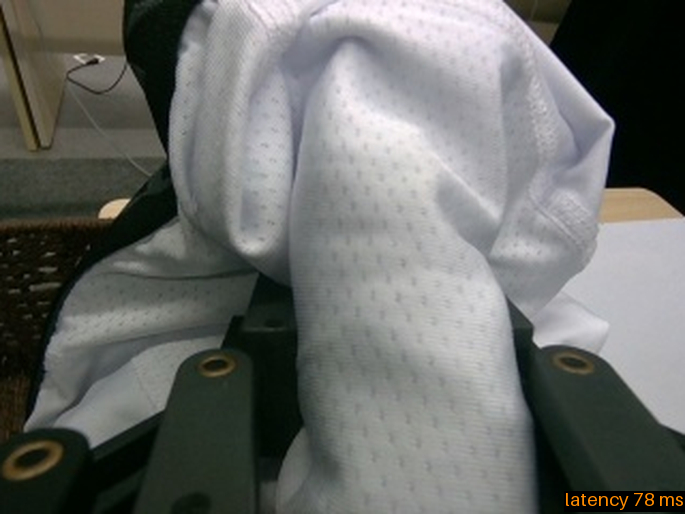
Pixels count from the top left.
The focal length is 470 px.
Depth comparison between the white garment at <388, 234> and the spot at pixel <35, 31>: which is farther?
The spot at pixel <35, 31>
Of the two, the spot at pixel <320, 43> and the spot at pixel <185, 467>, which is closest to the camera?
The spot at pixel <185, 467>
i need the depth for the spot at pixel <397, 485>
6.4cm
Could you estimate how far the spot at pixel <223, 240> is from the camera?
8.5cm
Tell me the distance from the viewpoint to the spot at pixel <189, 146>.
8.8cm
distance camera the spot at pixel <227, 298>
10.2cm
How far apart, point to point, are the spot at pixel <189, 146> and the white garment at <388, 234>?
4.3cm
